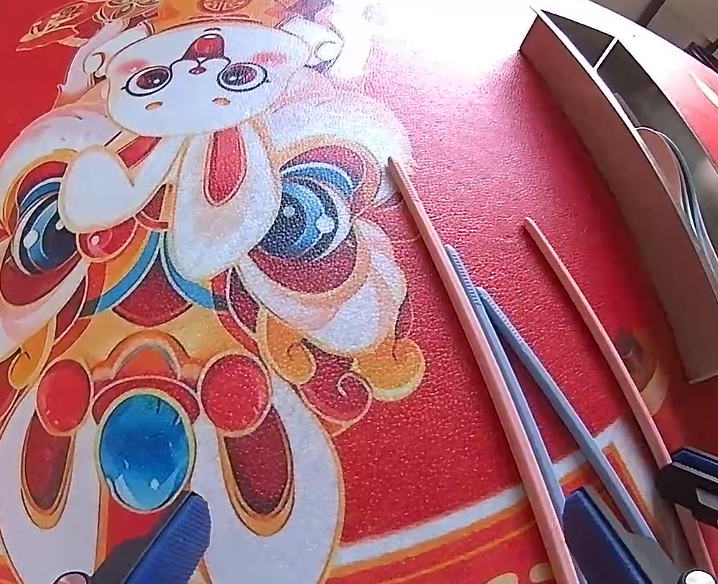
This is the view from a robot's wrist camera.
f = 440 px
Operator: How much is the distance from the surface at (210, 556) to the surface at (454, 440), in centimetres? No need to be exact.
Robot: It's about 9cm.
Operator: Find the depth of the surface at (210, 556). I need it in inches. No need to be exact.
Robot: It's 4in away.
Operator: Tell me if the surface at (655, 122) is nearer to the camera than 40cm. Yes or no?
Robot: Yes.
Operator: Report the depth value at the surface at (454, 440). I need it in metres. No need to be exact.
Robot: Roughly 0.15m.
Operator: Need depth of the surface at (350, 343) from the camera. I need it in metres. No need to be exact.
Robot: That's 0.16m.
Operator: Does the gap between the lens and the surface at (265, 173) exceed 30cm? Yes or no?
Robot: No.
